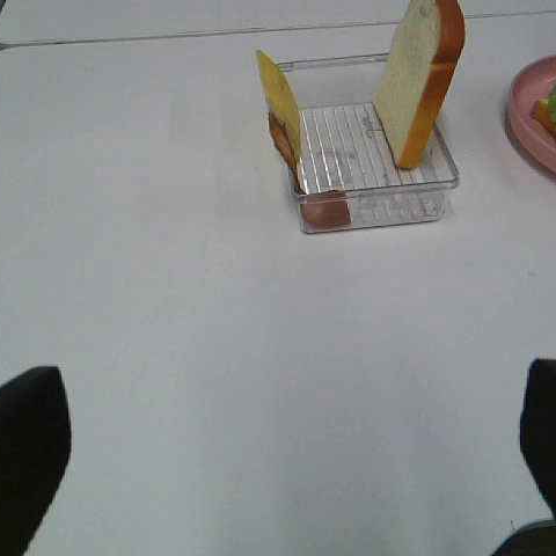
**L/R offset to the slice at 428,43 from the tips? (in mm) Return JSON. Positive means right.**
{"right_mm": 113}

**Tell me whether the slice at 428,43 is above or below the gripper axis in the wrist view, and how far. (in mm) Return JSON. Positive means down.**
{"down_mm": -66}

